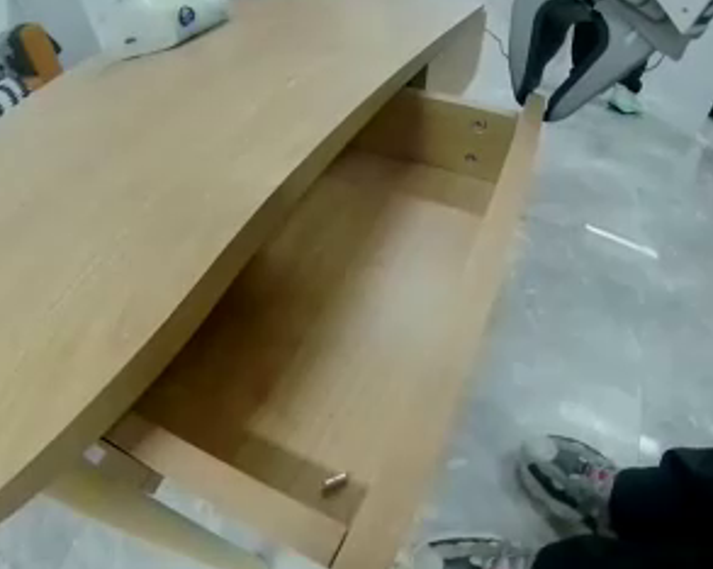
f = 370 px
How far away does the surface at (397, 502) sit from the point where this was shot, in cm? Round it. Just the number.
10
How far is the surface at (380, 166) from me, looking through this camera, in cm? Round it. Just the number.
34
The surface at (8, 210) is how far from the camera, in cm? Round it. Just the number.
18
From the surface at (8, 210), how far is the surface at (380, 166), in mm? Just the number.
284
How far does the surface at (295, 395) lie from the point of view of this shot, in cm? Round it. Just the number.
20
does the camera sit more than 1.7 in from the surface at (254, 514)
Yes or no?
Yes
